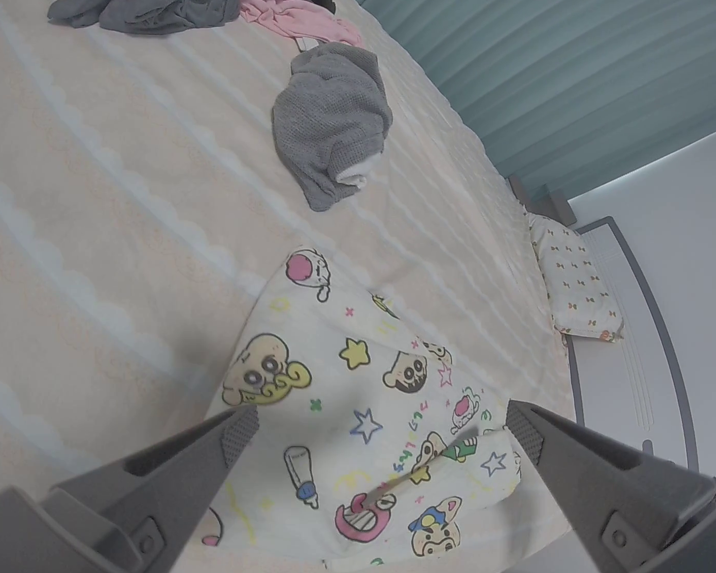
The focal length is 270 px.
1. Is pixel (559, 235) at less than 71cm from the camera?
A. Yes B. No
B
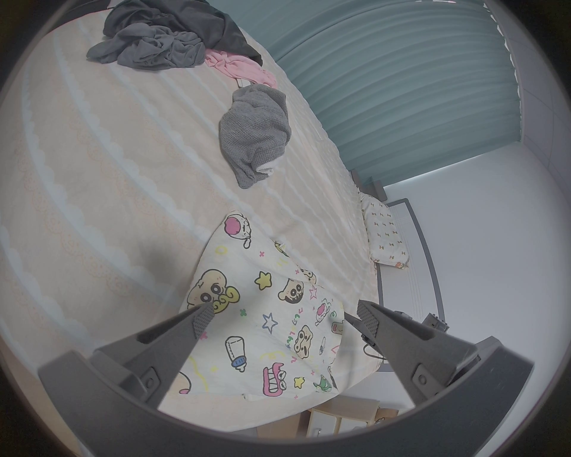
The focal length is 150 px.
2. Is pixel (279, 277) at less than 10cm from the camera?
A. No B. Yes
A
